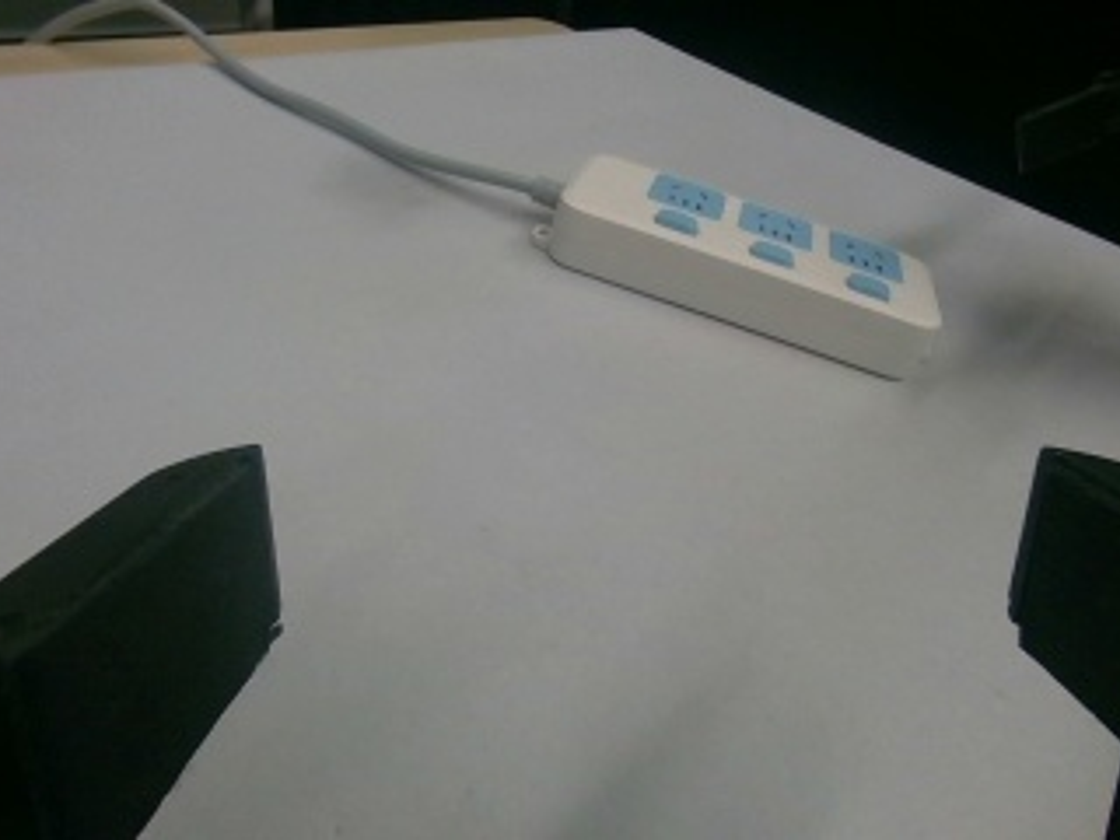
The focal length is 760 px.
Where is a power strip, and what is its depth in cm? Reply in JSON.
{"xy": [649, 232], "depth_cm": 31.2}
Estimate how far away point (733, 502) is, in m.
0.245
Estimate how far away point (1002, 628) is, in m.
0.228
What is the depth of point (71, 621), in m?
0.059
